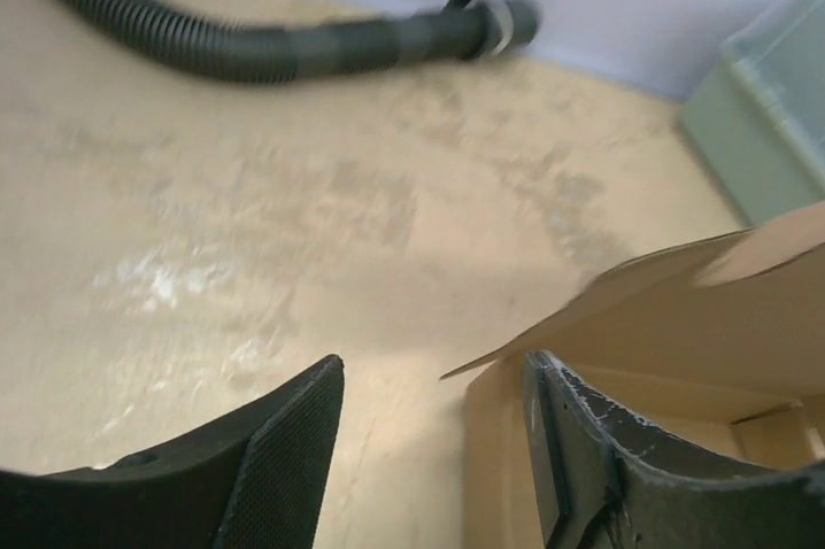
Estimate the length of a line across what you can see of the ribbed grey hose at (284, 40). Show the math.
Physical size ≈ 39.6 cm
Edge pixels: (118, 40), (530, 40)
Size in pixels = 530 - 118 = 412 px
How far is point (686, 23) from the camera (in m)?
0.606
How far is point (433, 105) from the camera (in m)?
0.486
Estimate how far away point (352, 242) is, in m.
0.379
